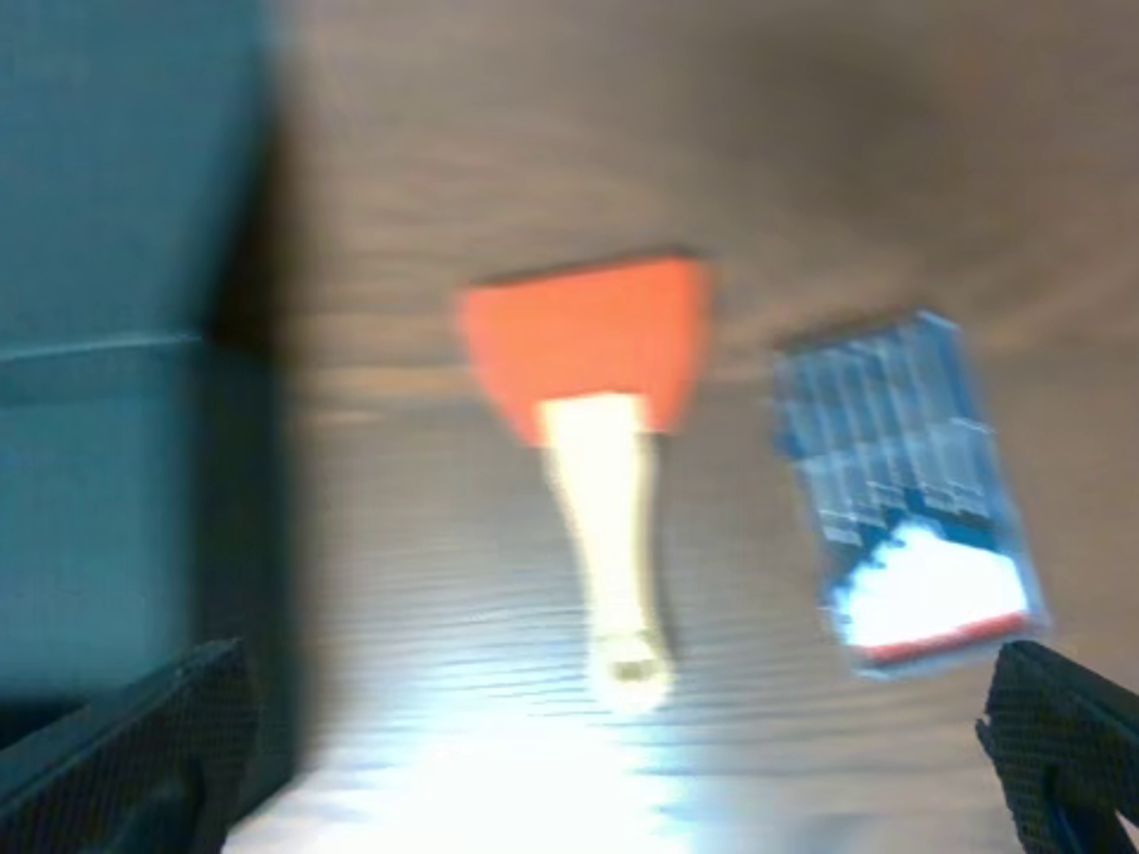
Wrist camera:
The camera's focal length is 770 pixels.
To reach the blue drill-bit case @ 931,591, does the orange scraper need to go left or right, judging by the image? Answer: Right
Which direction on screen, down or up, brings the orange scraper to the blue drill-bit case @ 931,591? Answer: Down
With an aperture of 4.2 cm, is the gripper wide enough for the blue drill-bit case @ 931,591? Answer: No
